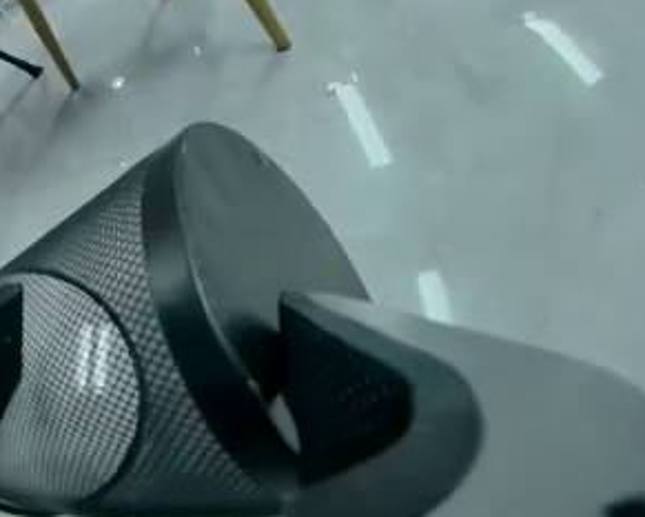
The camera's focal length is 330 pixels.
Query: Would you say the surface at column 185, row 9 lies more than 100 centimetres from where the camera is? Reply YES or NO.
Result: NO
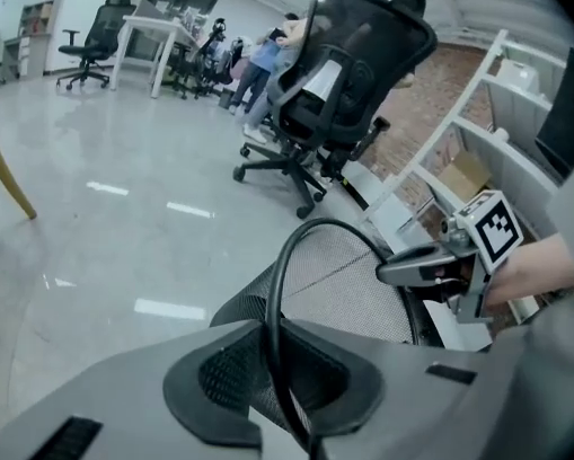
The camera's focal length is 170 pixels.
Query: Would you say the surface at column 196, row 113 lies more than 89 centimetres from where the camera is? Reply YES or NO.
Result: YES
